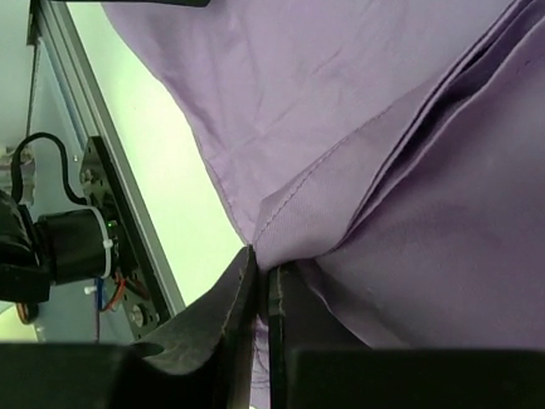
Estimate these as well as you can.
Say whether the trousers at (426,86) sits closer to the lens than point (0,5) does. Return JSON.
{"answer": true}
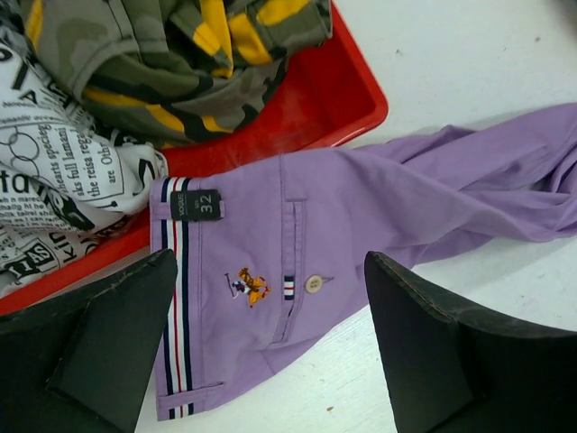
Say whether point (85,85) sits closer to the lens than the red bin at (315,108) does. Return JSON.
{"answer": true}
